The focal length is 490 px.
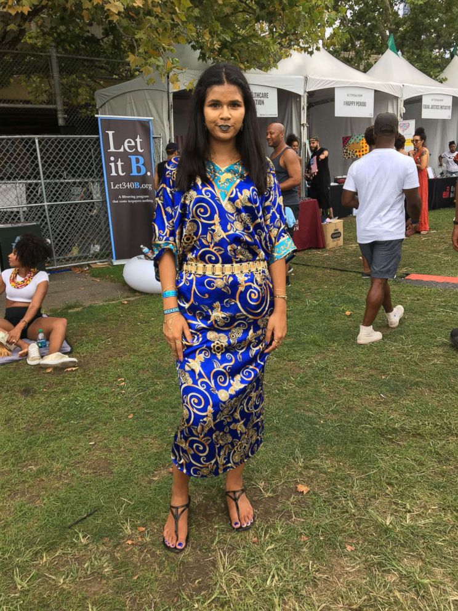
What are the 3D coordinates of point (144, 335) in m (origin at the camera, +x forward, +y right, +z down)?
(5.23, -0.89, 0.32)

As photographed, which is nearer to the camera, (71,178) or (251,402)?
(251,402)

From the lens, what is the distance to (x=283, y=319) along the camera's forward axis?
223 centimetres

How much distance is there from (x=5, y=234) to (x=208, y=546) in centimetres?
639

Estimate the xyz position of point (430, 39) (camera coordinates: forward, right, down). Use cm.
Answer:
(2536, 1034, -1363)

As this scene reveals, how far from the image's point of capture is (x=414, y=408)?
136 inches

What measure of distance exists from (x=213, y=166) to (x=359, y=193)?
2939 millimetres

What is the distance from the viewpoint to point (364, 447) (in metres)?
3.02

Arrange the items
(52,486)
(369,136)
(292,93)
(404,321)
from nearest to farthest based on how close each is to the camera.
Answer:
(52,486), (404,321), (369,136), (292,93)

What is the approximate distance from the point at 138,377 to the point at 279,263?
7.73 feet

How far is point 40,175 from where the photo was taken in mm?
8266

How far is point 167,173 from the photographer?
209 cm

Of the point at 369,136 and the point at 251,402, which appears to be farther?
the point at 369,136

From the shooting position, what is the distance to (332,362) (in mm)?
4301

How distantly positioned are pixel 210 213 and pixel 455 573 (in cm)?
182

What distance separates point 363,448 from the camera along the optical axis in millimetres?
3008

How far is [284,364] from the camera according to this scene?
431cm

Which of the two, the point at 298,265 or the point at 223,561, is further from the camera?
the point at 298,265

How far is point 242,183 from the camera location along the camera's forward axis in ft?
6.74

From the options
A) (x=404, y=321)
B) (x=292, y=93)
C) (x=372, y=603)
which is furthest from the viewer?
(x=292, y=93)

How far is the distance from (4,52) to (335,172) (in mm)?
11423

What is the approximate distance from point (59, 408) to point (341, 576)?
7.92 feet

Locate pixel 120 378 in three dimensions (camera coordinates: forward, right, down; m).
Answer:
(4.21, -0.92, 0.62)
